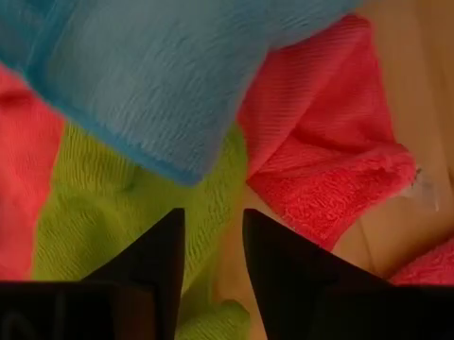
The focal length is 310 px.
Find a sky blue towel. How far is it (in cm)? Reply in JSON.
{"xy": [142, 65], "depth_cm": 9.9}
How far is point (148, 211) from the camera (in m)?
0.150
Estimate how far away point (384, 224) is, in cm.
16.8
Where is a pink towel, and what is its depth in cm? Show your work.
Location: (331, 164)
Edge pixels: (250, 161), (388, 116)
Span in the image = sqrt((388 - 250)^2 + (161 - 116)^2) = 145 px
True span: about 7.1 cm
Distance = focal length * true span / span in the image = 310 * 7.1 / 145 = 15.2 cm
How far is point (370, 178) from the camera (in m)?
0.152
